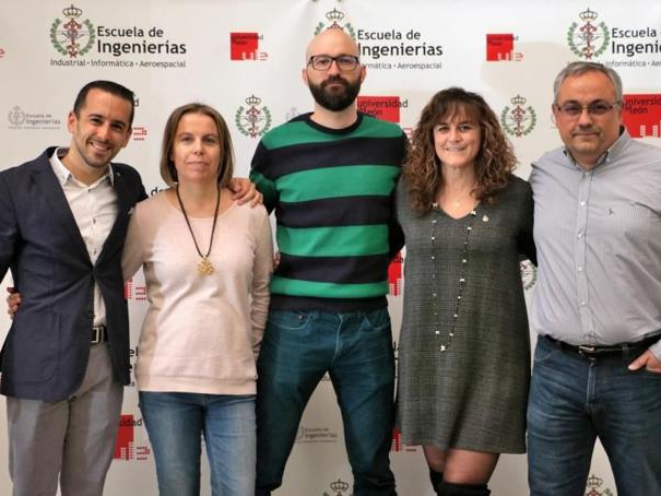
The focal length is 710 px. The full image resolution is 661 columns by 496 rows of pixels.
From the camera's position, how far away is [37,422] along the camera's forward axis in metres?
1.90

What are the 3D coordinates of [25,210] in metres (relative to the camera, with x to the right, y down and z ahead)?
(-0.81, -0.10, 1.89)

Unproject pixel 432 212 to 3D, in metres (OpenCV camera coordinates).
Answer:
(0.29, -0.10, 2.01)

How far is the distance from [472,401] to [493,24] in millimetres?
1627

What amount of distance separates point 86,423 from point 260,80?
1.51 metres

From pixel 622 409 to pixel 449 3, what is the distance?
1.76 metres

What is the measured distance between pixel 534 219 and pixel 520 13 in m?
1.24

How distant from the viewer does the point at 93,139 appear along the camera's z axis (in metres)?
1.96

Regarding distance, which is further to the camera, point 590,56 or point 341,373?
point 590,56

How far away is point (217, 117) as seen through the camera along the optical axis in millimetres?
2076

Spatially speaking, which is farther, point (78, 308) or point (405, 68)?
point (405, 68)

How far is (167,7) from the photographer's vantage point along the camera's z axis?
285 centimetres

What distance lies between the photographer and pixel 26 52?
2843mm

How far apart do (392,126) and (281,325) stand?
2.38 ft

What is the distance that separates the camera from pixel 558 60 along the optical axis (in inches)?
112

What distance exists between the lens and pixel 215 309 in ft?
6.49

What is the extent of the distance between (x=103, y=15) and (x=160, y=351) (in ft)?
5.15

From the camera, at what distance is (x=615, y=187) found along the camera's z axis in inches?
72.6

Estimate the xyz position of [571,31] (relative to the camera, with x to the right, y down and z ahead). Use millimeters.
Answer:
(976, -877, 2842)

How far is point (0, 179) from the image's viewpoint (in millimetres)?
1927

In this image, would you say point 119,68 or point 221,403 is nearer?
point 221,403
